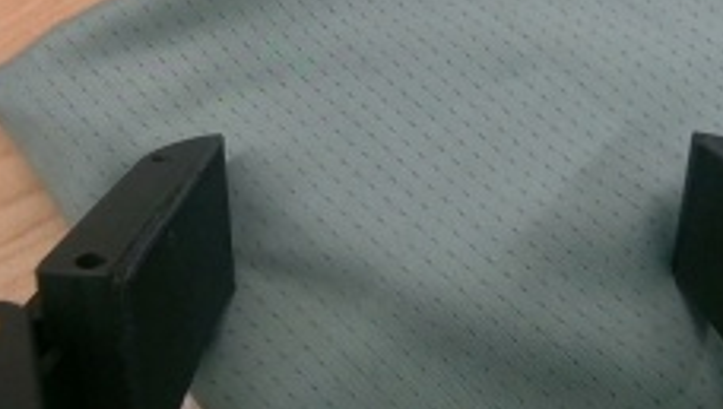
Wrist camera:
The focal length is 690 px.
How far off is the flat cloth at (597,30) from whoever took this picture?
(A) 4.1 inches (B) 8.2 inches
A
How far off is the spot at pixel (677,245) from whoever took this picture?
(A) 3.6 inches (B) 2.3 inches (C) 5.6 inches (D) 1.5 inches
A
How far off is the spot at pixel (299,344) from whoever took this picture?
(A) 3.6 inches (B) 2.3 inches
A
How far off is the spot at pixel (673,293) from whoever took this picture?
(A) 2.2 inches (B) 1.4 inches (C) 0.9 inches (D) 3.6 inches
D
